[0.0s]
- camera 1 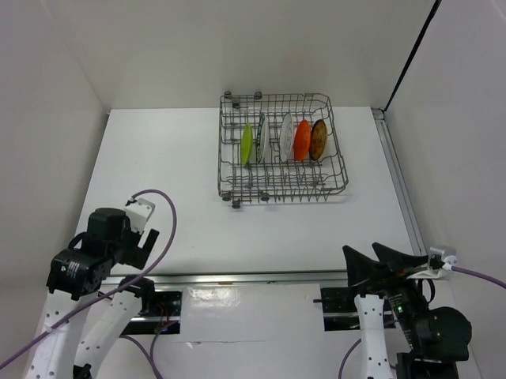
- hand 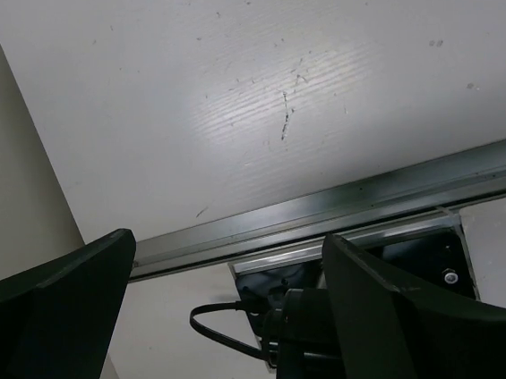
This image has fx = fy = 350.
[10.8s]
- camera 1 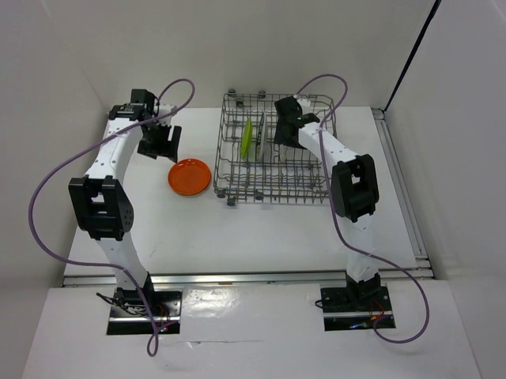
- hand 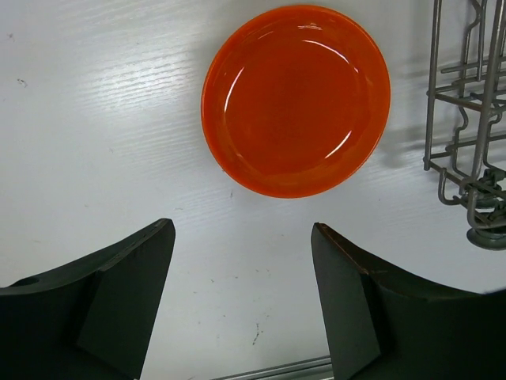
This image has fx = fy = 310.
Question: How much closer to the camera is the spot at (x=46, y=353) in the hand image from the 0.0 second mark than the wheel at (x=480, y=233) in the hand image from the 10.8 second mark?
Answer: 153 mm

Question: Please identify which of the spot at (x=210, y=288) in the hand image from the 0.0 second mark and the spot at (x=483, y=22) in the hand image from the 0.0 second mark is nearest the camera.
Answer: The spot at (x=483, y=22) in the hand image from the 0.0 second mark

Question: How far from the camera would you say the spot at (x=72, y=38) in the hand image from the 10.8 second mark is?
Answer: Around 234 mm

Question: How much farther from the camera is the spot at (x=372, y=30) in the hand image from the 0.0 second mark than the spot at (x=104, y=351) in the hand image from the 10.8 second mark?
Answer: 191 mm

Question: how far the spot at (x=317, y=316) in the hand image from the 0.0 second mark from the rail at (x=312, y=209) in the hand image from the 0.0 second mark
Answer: Around 133 mm

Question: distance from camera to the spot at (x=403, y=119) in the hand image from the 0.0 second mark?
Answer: Around 283 mm

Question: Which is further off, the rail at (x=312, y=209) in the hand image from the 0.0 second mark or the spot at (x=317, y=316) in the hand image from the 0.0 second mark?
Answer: The rail at (x=312, y=209) in the hand image from the 0.0 second mark

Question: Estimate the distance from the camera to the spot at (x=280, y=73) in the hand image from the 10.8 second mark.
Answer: Around 245 mm

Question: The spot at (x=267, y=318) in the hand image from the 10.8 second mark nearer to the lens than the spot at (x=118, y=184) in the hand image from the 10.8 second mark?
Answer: No

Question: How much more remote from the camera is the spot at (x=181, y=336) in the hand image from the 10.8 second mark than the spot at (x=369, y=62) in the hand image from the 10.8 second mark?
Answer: Around 151 mm

